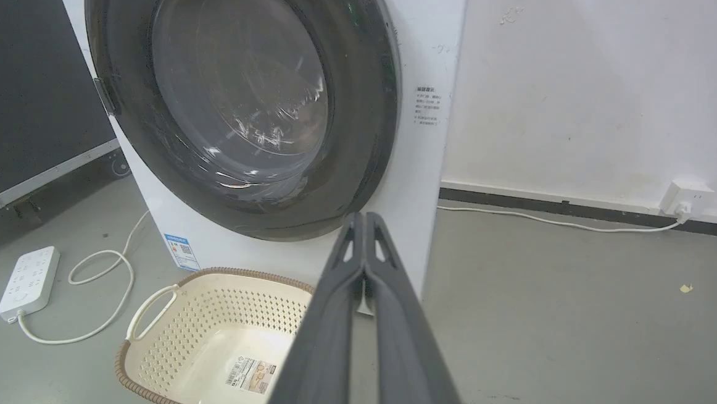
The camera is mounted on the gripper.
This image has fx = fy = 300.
Q: Guess how far the spot at (78, 3) is from the lens.
A: 43.8 cm
Q: The spot at (530, 290) and the door @ (241, 101): distance?
A: 75.8 cm
Q: Is the separation between the door @ (241, 101) and the camera under 30 cm? (yes/no)
A: no
